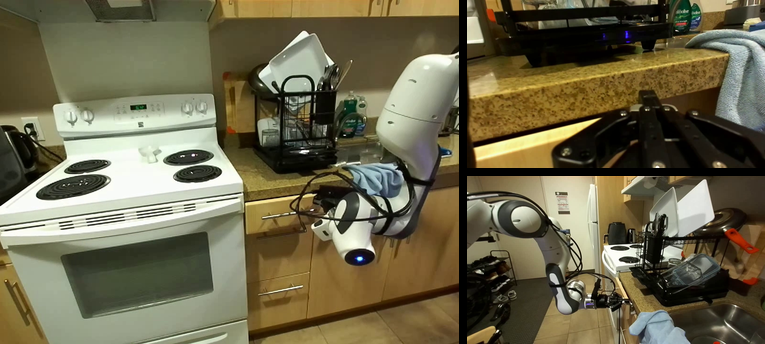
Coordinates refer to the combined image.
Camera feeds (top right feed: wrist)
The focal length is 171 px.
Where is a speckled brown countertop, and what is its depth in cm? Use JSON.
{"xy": [571, 98], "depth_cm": 16.2}
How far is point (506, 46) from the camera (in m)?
0.232
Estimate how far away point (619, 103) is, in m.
0.179
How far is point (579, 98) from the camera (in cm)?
16.4
